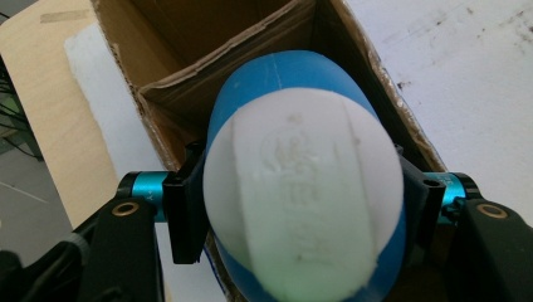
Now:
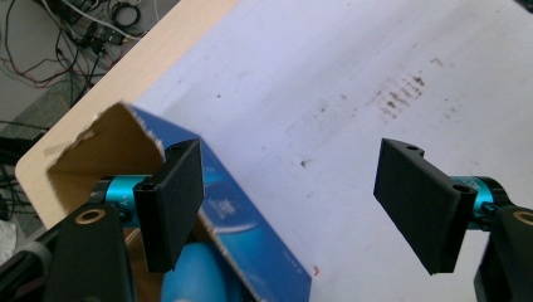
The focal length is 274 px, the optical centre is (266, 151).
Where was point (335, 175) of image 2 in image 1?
[440, 108]
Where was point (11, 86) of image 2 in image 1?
out of view
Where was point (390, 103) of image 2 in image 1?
[531, 30]
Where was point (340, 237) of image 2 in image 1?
hidden
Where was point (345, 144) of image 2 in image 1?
[461, 70]
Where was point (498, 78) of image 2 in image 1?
out of view
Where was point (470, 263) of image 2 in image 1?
out of view
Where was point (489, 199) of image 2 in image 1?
on the gripper
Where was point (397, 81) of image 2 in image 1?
out of view
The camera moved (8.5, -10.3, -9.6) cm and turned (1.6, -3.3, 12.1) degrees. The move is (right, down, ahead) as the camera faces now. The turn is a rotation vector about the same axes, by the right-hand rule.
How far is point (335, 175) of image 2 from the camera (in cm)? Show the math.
In image 1: (440, 108)
Lens distortion: small
With the camera's turn undone = (440, 108) rotated by (-1.6, 3.3, -12.1) degrees = (449, 76)
Shift in x = 449 − 335 = 114 px
Pixels from centre = 449 − 266 = 183 px
Depth = (focal length × move right − pixels from centre × move ahead) ÷ shift = (274 × 8.5 − 183 × (-9.6)) ÷ 114 = (2329 − (-1756.8)) ÷ 114 = 4085.8 ÷ 114 = 35.8 cm
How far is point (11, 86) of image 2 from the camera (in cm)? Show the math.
In image 1: out of view, so can't triangulate
Depth by eye ≈ 131.3 cm
